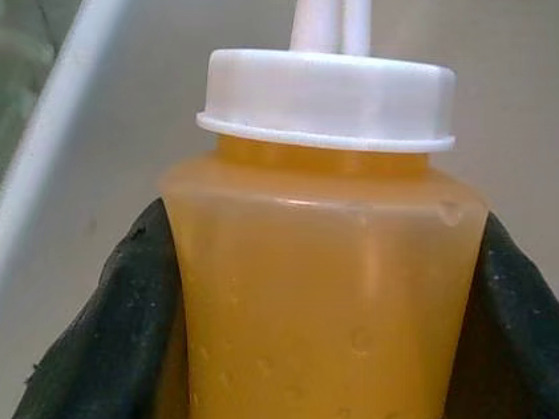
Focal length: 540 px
Point to the white nozzle cap.
<325, 94>
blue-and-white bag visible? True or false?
false
dist the spot at <399, 312> to the spot at <336, 163> in millimetres? No need to be exact. Use a full sentence.
Measured in 3D, the distance from the spot at <399, 312> to the spot at <336, 163> is 20mm.
For this image, determine the depth of the spot at <363, 328>. Measure in millimetres. No need to be exact. Use a full sentence.
The distance between the lens and the spot at <363, 328> is 67mm.
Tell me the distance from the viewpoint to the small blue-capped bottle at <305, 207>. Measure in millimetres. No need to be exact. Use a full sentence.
I don't see a small blue-capped bottle.
